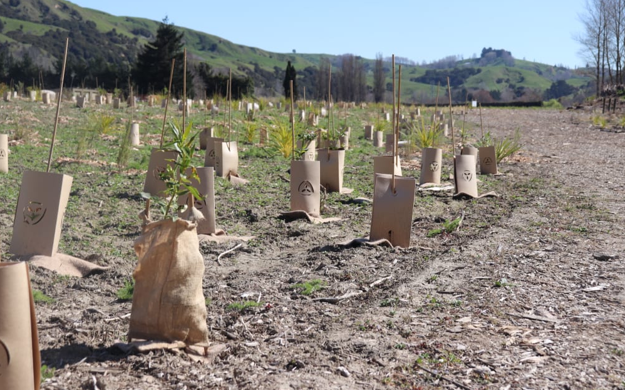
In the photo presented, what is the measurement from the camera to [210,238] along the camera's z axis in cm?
503

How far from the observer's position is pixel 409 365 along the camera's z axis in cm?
265

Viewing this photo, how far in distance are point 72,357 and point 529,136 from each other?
15259 mm

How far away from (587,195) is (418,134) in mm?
4857

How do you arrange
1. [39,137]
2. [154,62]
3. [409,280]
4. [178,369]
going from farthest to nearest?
[154,62] → [39,137] → [409,280] → [178,369]

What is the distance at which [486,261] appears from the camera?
4217mm

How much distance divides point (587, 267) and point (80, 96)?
49.9ft

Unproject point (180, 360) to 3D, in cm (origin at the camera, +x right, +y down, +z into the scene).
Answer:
(-58, 72, 262)

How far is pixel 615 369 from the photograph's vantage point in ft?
8.53

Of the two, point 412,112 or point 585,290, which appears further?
point 412,112

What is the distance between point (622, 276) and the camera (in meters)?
3.81

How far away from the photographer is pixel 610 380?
8.21 ft

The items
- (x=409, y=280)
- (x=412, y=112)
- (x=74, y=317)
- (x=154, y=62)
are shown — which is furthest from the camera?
(x=154, y=62)

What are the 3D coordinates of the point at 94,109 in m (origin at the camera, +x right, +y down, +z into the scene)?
(-5.56, -2.19, 15.27)

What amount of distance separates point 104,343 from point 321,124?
45.1ft

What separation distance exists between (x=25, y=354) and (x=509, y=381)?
1.89 metres

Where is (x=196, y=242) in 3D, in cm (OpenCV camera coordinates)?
(-54, 22, 278)

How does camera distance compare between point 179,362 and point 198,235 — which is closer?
point 179,362

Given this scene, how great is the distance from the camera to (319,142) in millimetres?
10677

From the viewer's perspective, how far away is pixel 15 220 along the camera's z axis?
4.18 metres

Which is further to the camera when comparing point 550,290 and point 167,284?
point 550,290

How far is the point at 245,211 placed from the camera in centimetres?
627

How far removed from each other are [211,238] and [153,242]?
234 cm
